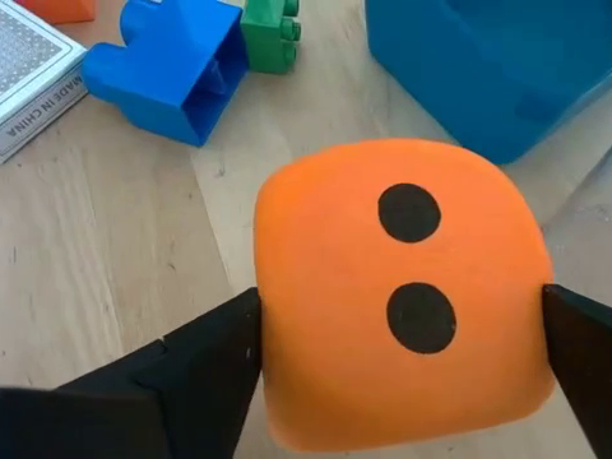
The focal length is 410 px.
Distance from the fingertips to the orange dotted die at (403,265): 1.6 cm.
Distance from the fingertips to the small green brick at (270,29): 15.3 cm.
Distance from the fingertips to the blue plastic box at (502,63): 10.0 cm.
